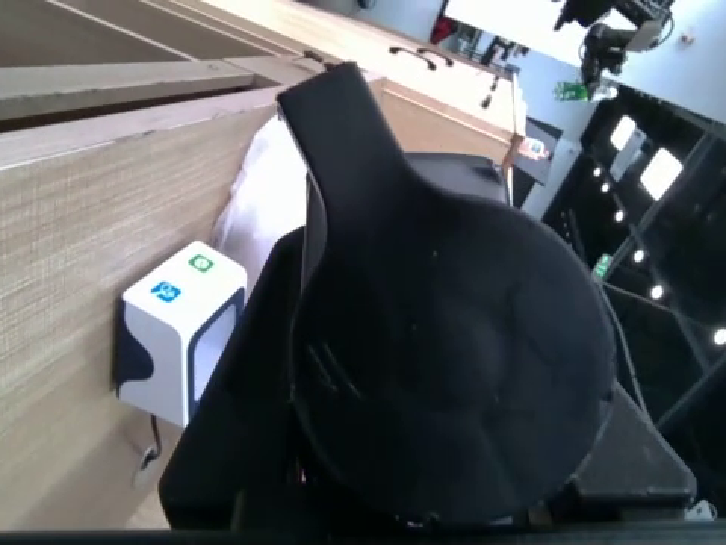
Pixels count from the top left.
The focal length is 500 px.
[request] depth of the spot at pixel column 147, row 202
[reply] 33 centimeters
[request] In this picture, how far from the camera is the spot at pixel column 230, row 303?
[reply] 40 centimeters
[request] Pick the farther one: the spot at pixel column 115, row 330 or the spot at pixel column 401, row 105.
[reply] The spot at pixel column 401, row 105
